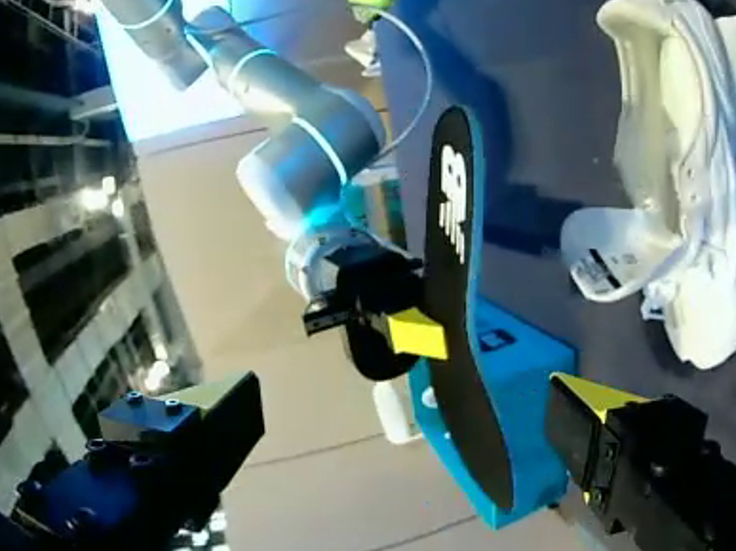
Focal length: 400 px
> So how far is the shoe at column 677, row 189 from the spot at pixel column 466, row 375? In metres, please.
0.16 m
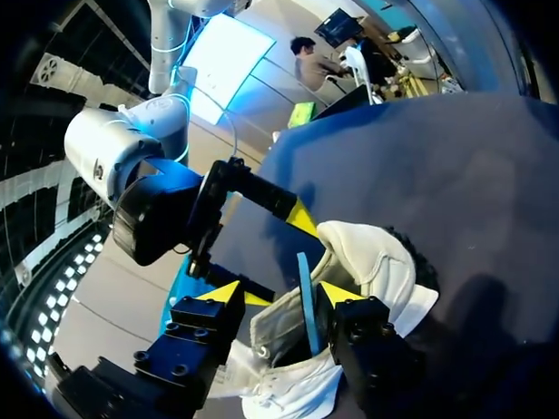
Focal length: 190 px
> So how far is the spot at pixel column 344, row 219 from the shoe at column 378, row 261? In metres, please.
0.19 m
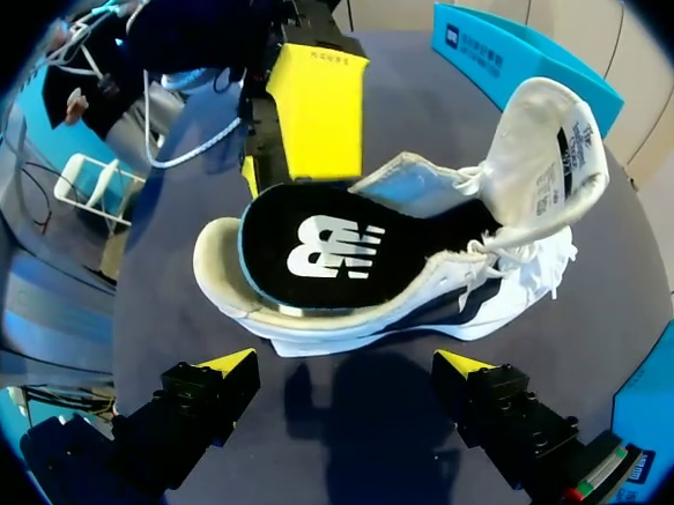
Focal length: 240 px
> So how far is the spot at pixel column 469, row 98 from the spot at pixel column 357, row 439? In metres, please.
0.48 m
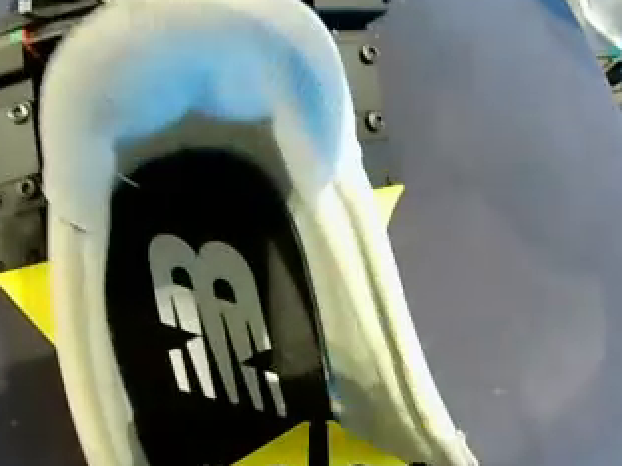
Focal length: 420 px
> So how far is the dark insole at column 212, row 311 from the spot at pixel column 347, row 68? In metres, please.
0.08 m
